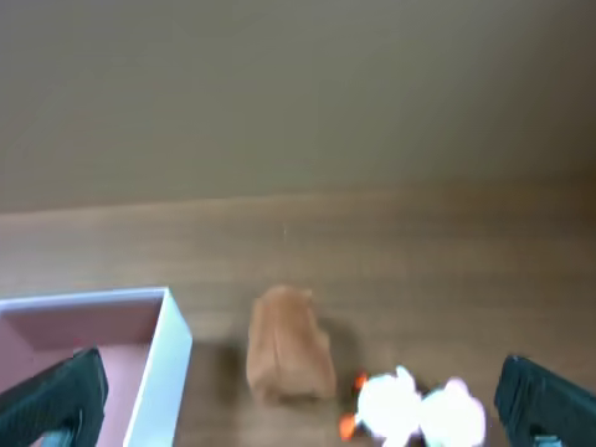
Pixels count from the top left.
Find the distance between the surface at (427, 158) and the surface at (230, 359). (Unit: millimeters) No need to be exact.
Answer: approximately 408 mm
please estimate depth for the surface at (553, 71)
(Unit: millimeters) No need to be exact.
Answer: approximately 520 mm
In the actual world, the surface at (546, 322) is how far from the surface at (126, 86)? (Unit: millimeters) No need to be exact.
Answer: approximately 593 mm
What's the depth to the surface at (586, 226)? (Unit: millimeters) No need to be exact.
Answer: approximately 535 mm
need distance the surface at (553, 71) to the surface at (586, 226)
(Unit: millimeters) No need to be exact.
Answer: approximately 214 mm
what is distance of the surface at (546, 322) to the camera
(Unit: millimeters) No need to be exact.
Answer: approximately 433 mm
